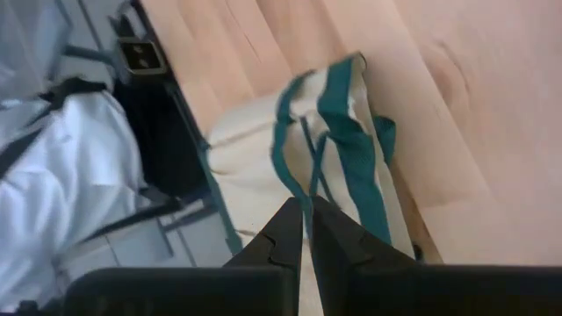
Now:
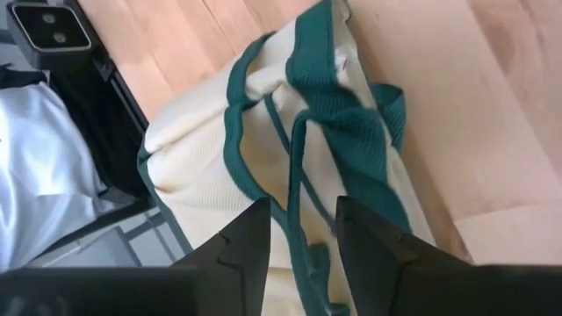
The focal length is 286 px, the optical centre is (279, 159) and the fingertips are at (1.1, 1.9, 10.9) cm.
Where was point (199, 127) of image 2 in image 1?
[253, 132]
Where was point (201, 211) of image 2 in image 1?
[245, 190]
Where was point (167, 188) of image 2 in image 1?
[222, 171]
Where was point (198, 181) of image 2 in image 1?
[246, 169]
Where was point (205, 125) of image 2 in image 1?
[257, 131]
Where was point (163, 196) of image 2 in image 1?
[218, 176]
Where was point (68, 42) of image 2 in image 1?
[148, 66]
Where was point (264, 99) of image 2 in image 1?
[300, 119]
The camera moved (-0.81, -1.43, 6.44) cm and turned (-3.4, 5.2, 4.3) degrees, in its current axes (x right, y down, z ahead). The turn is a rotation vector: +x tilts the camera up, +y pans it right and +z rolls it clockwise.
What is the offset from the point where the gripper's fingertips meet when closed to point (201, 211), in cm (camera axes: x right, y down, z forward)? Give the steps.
In image 1: (245, 190)
Lens distortion: small
With the camera's turn undone = (245, 190) rotated by (3.4, -5.2, -4.3) degrees = (220, 177)
Disparity in y = 177 - 211 = -34 px
Pixels from centre = 177 - 159 = 18 px
Depth = (focal length * move down - pixels from centre * move ahead) / disparity = (286 * (-1.43) - 18 * 6.44) / (-34) = (-408.98 - 115.92) / (-34) = -524.9 / (-34) = 15.4 cm
Right of the camera = (x - centre x) * depth / focal length = (201 - 279) * 15.4 / 286 = -4.2 cm
Down from the camera = (y - centre y) * depth / focal length = (211 - 159) * 15.4 / 286 = 2.8 cm
From the fingertips = (right, down, depth) - fingertips = (-4.2, 2.8, 15.4) - (1.1, 1.9, 10.9) = (-5.3, 0.9, 4.5) cm
If I closed now, would that point be between the fingertips? no
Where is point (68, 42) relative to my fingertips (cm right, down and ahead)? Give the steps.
In image 1: (148, 66)
Lens distortion: small
With the camera's turn undone = (148, 66) rotated by (3.4, -5.2, -4.3) degrees = (104, 54)
Disparity in x = 104 - 68 = 36 px
Pixels from centre = 104 - 279 = -175 px
Depth = (focal length * move right - pixels from centre * move ahead) / disparity = (286 * (-0.81) - (-175) * 6.44) / 36 = (-231.66 - (-1127)) / 36 = 895.34 / 36 = 24.9 cm
Right of the camera ~ -18.6 cm
Down from the camera ~ -10.4 cm
From the fingertips = (right, down, depth) - fingertips = (-18.6, -10.4, 24.9) - (1.1, 1.9, 10.9) = (-19.7, -12.3, 14.0) cm
If I closed now, would that point be between the fingertips? no
